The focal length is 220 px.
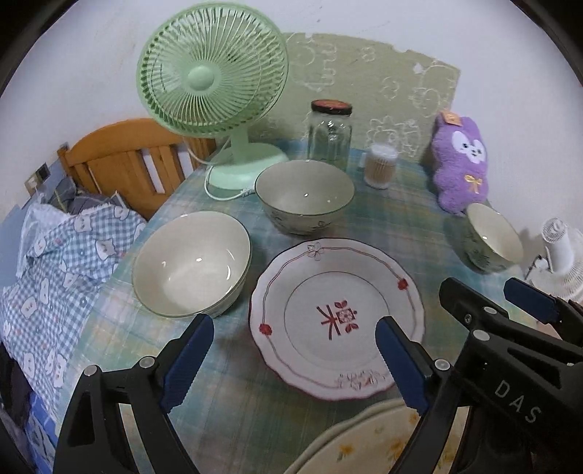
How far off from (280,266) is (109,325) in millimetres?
245

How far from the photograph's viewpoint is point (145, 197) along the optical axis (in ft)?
2.275

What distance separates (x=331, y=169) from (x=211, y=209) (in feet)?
0.652

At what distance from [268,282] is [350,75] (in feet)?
1.412

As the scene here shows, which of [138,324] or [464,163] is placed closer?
[138,324]

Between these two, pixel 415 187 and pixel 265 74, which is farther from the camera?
pixel 415 187

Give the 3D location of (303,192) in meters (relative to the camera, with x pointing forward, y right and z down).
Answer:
(0.314, 0.013, -0.089)

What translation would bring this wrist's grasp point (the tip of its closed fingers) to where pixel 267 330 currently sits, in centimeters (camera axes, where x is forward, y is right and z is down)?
(6.6, -2.4, 3.5)

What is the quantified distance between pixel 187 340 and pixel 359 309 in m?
0.190

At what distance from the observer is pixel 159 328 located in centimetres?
21.7

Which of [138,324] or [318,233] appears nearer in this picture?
[138,324]

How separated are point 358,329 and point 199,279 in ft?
0.603

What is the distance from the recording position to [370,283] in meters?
0.249

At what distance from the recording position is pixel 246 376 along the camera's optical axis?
19.1 cm

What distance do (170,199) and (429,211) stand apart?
1.579ft

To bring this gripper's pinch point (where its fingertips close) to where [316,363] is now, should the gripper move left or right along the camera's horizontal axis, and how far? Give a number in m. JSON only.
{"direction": "right", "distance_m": 0.022}

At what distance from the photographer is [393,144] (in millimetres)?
431

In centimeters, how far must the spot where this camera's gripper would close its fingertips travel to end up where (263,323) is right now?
8.0

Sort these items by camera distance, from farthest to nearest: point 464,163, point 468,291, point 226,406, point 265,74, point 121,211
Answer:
point 121,211 > point 464,163 > point 265,74 > point 226,406 > point 468,291

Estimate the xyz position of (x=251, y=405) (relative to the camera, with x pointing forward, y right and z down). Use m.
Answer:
(0.174, -0.040, 0.141)

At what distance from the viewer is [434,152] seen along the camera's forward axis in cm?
35.6

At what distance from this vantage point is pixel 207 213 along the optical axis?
231 millimetres

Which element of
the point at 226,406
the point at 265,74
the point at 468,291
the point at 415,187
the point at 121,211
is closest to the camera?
the point at 468,291

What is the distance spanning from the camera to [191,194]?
0.372m

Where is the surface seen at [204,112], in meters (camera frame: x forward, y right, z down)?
(0.238, -0.119, -0.189)

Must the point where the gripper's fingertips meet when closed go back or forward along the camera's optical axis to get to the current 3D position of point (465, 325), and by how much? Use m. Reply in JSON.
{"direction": "back", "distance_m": 0.048}

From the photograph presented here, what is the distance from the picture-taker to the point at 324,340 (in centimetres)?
21.1
